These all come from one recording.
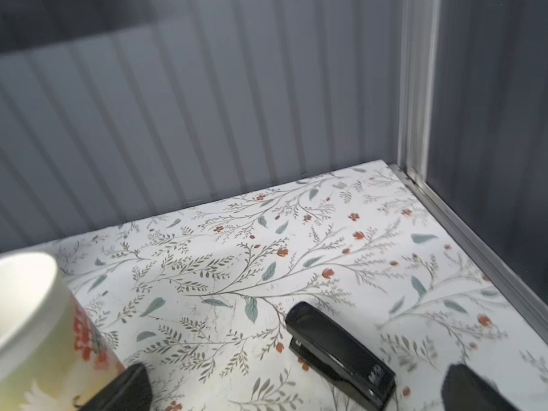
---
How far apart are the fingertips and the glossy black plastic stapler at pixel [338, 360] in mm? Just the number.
163
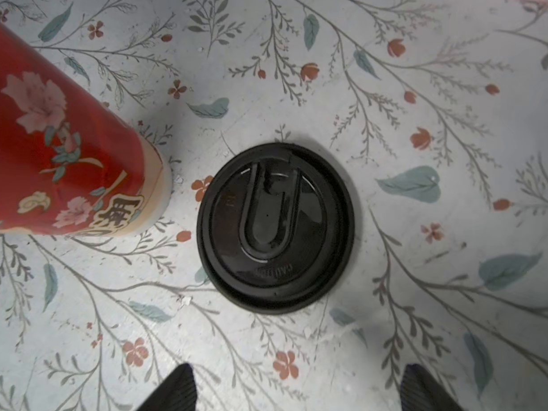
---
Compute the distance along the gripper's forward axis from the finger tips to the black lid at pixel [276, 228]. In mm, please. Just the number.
72
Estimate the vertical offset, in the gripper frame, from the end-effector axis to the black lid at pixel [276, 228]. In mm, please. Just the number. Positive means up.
+12
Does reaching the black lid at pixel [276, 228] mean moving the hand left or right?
left
